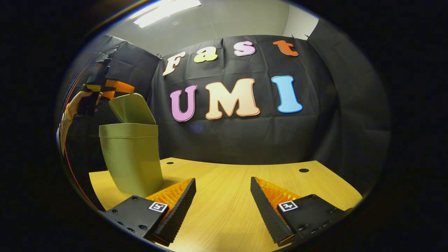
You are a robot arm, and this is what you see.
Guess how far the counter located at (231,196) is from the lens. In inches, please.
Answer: 12.3 in
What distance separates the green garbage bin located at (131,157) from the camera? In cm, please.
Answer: 23.5 cm
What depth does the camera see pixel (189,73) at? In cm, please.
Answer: 92.9 cm
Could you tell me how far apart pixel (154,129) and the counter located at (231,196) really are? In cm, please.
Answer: 39.6 cm
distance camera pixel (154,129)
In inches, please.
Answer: 14.8 in
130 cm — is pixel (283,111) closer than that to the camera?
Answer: yes
